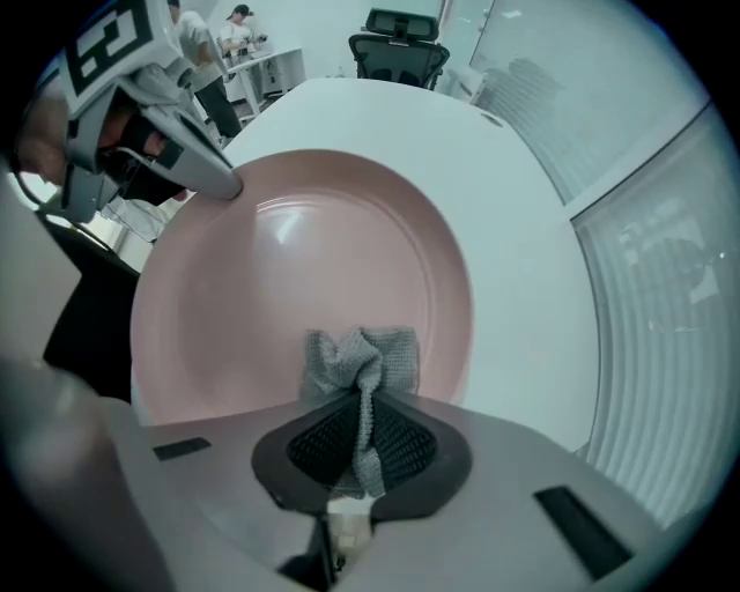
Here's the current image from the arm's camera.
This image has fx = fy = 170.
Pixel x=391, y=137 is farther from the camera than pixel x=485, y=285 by 4.8cm.
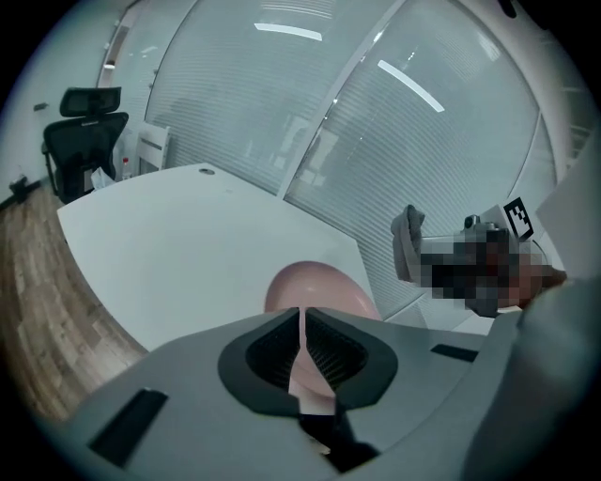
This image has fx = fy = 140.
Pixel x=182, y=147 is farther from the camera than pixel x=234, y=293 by 29.9cm.
